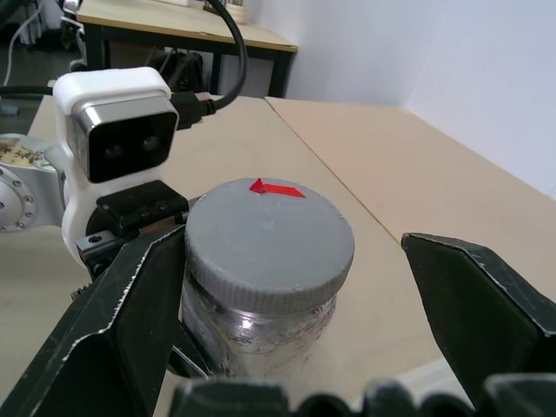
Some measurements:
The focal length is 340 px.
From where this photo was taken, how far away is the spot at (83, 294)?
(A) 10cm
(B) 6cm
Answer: B
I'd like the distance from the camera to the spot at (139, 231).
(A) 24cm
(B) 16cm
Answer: B
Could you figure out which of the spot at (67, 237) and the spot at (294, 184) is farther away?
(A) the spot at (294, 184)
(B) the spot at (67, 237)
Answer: B
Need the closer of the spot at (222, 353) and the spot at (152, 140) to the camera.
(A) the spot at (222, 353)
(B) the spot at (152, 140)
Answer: A
